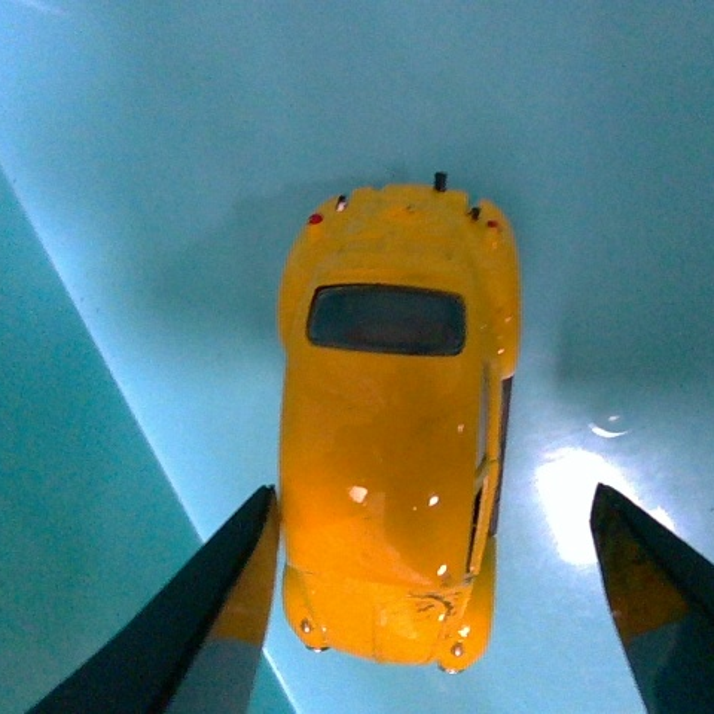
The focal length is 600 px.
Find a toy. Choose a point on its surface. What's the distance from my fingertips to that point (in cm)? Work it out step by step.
Where the fingertips would meet: at (423, 490), depth ≈ 10.2 cm
Toy: at (394, 448), depth ≈ 9.1 cm
Forward = object depth - fingertip depth = 9.1 - 10.2 = -1.1 cm
Right of the fingertips ≈ -0.5 cm
Down from the fingertips ≈ -0.9 cm
Total distance = √(forward² + right² + down²) = √((-1.1)² + (-0.5)² + (-0.9)²) = 1.5 cm
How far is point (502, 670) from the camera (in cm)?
15.3
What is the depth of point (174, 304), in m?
0.143
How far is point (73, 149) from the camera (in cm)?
13.7
